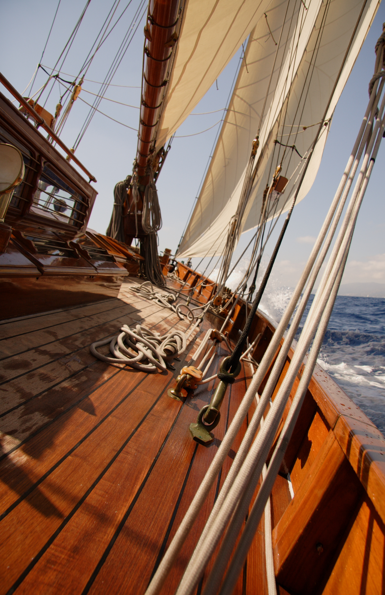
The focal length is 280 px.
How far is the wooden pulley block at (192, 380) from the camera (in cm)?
175.0
